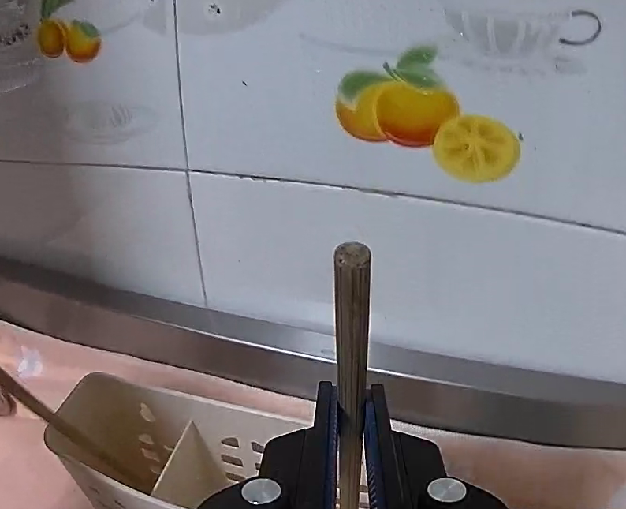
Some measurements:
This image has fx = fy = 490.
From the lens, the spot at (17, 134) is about 338 mm away.
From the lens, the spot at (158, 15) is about 254 mm away.
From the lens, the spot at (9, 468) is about 335 mm away.
